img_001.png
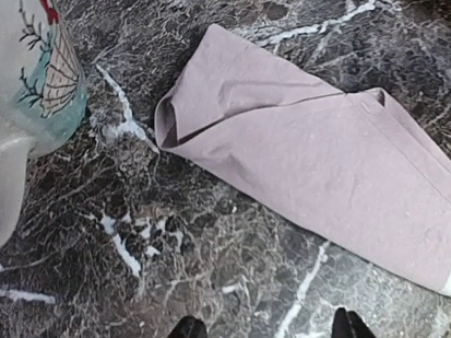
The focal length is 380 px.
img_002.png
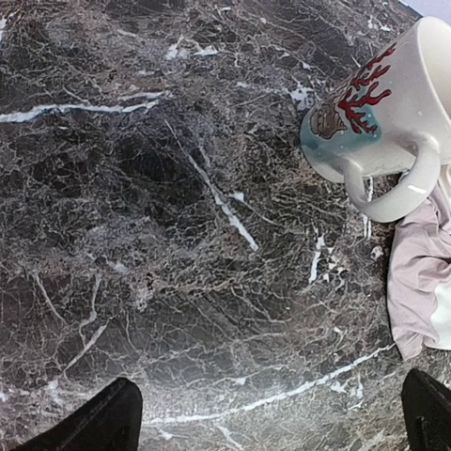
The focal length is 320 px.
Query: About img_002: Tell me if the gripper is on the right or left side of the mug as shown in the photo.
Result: left
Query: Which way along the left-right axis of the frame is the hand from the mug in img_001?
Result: right
